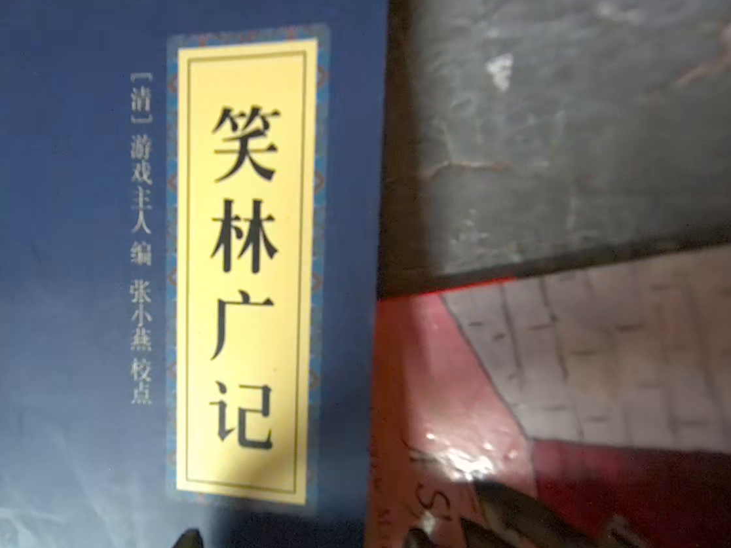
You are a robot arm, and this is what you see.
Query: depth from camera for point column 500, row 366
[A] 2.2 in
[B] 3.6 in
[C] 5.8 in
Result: B
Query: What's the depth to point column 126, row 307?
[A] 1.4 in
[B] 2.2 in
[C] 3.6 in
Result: C
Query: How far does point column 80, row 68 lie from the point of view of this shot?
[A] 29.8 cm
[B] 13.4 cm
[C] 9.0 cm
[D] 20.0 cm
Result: C
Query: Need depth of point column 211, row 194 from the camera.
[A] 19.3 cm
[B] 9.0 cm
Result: B
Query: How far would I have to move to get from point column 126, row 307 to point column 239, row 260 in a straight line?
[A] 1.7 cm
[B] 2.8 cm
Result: B
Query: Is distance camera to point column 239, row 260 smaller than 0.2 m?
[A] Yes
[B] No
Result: A
